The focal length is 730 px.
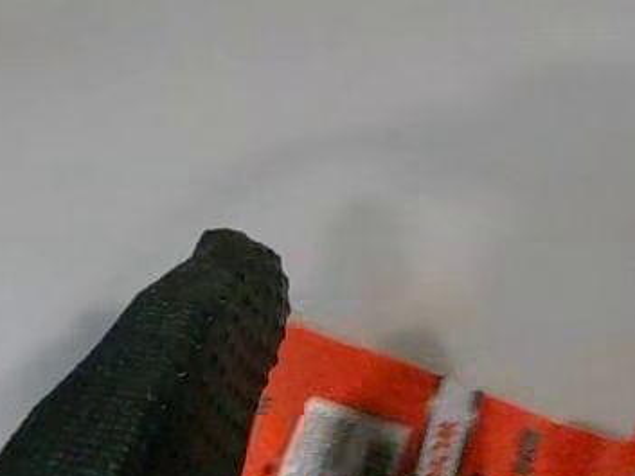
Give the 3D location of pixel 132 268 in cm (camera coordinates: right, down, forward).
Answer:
(-3.6, 0.6, 15.0)

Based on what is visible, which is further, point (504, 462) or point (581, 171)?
point (581, 171)

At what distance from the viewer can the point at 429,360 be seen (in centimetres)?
14.5

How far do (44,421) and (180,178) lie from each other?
4.03 inches

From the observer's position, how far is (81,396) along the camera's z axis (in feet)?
0.222

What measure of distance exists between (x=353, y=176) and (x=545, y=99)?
0.064 m

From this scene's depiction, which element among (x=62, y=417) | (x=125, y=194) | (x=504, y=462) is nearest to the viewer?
(x=62, y=417)

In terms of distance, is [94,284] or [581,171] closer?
[94,284]

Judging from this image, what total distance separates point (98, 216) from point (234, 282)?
0.078 metres

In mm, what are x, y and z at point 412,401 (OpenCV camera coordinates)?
(19, 31, 140)

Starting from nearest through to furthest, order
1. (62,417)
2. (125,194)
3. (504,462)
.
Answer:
(62,417) < (504,462) < (125,194)

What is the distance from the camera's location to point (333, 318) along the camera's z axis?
5.86 inches

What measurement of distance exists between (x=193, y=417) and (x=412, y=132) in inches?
4.85

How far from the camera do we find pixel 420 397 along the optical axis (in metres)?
0.140

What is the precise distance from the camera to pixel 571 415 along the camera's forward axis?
0.140m

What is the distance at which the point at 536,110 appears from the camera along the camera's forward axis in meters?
0.190

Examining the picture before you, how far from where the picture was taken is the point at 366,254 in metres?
0.158

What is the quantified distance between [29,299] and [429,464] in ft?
0.266

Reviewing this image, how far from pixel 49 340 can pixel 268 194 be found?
0.053 m

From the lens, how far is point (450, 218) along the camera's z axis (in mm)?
166

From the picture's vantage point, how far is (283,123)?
17.8 cm

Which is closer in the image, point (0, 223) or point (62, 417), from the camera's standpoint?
point (62, 417)

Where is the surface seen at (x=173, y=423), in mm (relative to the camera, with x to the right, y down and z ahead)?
(-13, 16, 68)
